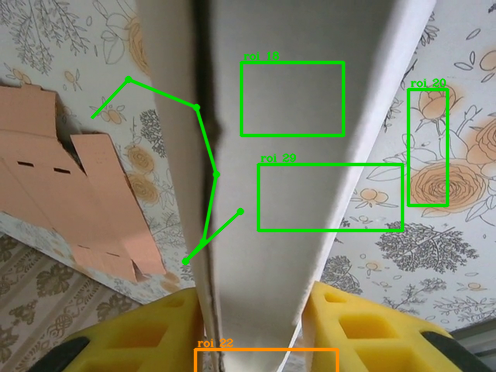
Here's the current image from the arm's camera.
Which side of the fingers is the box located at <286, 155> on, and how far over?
Right: 0.4 cm.
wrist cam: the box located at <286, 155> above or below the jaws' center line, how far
Up: 5.6 cm.
